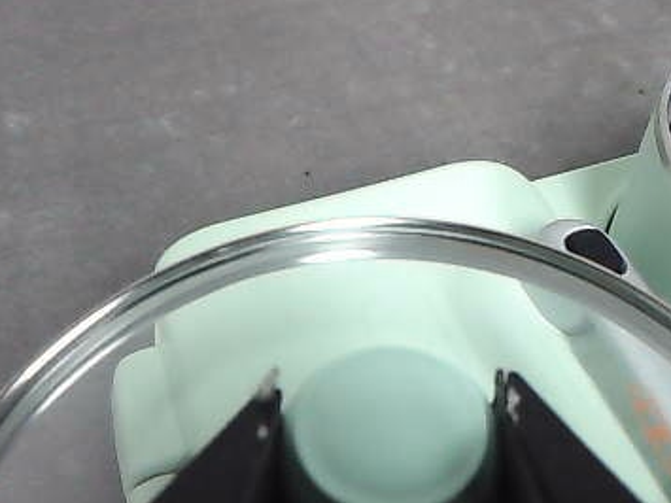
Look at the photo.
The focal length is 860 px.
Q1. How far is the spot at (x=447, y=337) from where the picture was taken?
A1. 18.9cm

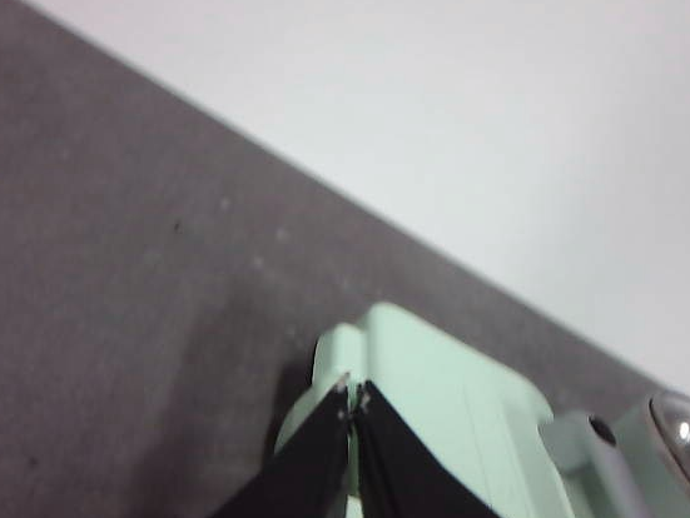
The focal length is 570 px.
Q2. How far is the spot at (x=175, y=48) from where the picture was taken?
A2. 67.1cm

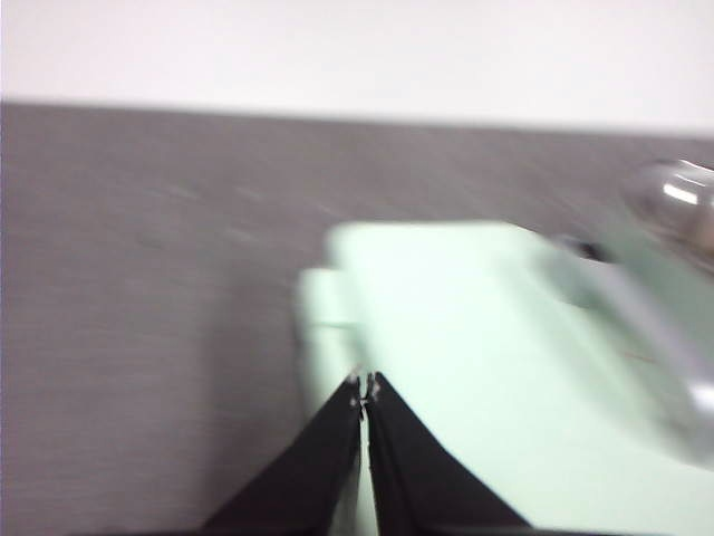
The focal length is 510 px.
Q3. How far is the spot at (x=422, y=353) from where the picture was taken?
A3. 27.0cm

